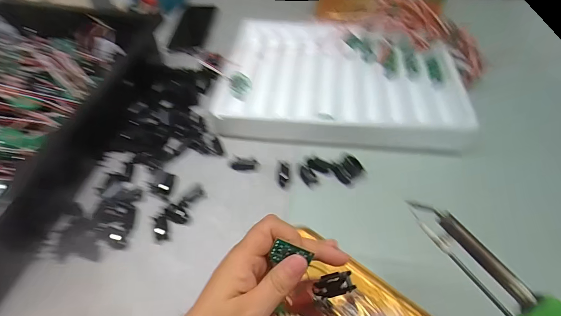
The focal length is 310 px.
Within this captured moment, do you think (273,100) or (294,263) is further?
(273,100)

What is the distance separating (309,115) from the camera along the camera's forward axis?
1.440 feet

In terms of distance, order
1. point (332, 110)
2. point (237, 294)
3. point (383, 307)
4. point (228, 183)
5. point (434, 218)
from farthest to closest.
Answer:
1. point (332, 110)
2. point (228, 183)
3. point (383, 307)
4. point (434, 218)
5. point (237, 294)

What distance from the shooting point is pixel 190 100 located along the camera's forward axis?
1.606 feet

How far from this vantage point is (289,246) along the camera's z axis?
0.694 ft

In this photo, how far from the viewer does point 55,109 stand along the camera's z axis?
41.6 cm

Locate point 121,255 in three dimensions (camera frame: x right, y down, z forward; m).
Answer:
(-0.174, 0.106, 0.338)

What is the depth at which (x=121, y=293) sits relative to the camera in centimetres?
31.8

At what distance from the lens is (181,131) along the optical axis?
1.440ft

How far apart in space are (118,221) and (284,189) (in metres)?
0.197

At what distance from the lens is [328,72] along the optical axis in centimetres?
50.8

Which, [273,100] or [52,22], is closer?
[273,100]

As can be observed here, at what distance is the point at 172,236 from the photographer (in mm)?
353

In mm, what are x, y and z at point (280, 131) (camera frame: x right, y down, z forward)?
(0, -36, 425)

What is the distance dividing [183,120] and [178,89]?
8.0 cm

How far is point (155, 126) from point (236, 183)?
5.86 inches

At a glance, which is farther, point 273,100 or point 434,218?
point 273,100

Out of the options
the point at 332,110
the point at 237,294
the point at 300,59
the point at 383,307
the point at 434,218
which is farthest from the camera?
the point at 300,59

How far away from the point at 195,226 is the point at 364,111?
0.275 m

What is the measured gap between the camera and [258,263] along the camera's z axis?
0.691 ft

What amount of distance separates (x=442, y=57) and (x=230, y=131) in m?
0.351

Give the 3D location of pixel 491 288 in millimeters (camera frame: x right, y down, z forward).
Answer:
(158, 97, 232)

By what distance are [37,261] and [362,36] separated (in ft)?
1.776
